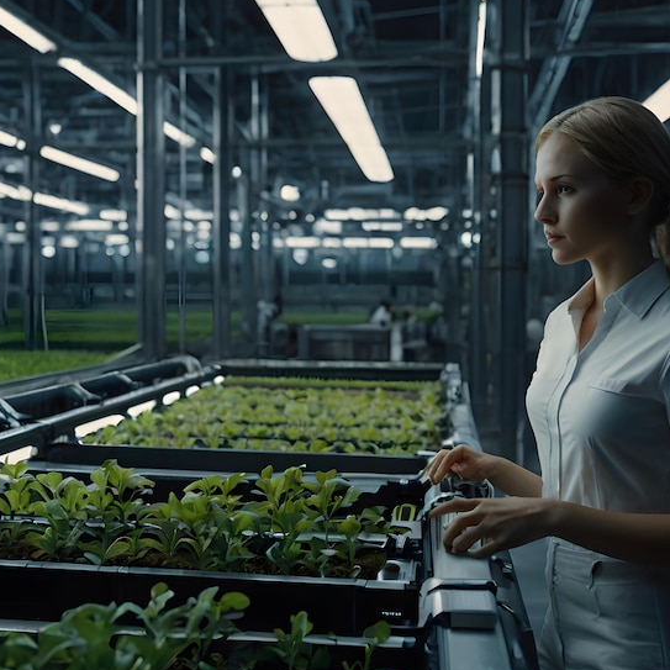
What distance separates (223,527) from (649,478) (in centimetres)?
56

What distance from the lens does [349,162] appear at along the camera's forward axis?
12.1 meters

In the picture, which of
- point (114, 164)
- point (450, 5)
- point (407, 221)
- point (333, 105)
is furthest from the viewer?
point (407, 221)

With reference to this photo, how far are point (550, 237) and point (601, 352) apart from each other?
0.57 ft

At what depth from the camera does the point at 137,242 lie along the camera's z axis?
4.38m

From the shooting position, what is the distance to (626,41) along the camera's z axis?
569cm

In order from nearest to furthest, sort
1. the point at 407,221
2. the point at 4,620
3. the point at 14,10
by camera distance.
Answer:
the point at 4,620 → the point at 14,10 → the point at 407,221

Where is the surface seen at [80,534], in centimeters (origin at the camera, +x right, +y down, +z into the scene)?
(-38, 30, 125)

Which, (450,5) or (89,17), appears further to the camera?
(450,5)

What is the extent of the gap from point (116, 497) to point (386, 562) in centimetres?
70

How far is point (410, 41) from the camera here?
7865 millimetres

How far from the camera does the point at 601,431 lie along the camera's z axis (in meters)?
1.06

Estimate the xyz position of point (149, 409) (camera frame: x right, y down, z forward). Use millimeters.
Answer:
(-611, 244, 2736)

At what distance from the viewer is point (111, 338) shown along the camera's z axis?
405 cm

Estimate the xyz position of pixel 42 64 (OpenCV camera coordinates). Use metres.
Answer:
(-2.00, -1.85, 5.65)

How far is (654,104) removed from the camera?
5.03 m

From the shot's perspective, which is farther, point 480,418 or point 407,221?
point 407,221

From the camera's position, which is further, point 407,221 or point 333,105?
point 407,221

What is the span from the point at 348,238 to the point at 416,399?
879 centimetres

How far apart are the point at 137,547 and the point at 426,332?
33.6 feet

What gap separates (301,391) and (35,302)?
1.14 m

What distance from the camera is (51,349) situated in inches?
126

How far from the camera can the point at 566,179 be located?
110 cm
